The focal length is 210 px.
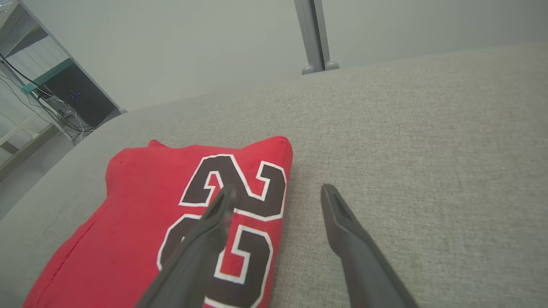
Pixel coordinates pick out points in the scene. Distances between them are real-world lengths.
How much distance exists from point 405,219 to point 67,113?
2273 mm

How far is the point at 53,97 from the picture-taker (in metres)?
1.503

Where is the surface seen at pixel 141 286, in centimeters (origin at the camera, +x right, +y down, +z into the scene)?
(-8.4, 7.4, 13.5)

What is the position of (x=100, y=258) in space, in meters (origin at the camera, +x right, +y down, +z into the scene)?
(-0.135, 0.069, 0.165)

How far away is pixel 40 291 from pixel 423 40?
0.763 metres

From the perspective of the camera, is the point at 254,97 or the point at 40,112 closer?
the point at 254,97

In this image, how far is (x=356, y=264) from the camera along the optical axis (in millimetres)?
68

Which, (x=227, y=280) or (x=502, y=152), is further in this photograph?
(x=502, y=152)

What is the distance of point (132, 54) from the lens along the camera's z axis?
79.0 cm

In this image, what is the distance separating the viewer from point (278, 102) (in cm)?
28.2

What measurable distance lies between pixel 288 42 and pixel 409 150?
56.7 cm

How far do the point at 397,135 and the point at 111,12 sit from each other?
3.140 ft

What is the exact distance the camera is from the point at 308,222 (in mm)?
149

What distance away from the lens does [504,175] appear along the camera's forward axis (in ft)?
0.414

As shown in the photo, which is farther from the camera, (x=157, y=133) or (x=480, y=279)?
(x=157, y=133)

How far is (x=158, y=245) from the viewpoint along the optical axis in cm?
14.6

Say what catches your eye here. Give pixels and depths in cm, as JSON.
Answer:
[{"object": "garment", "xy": [141, 214], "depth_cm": 17.0}]

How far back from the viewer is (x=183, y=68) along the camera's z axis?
0.774 metres
